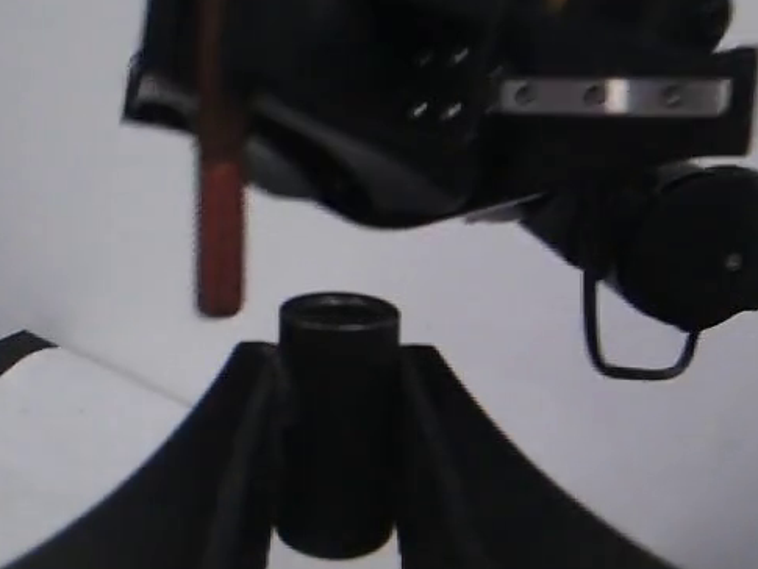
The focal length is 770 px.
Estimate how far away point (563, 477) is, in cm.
70.3
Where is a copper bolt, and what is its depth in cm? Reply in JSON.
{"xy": [221, 108], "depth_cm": 12.6}
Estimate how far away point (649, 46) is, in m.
0.163
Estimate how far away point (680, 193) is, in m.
0.263
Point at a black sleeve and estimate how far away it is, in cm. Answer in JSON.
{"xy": [336, 430], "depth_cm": 10.2}
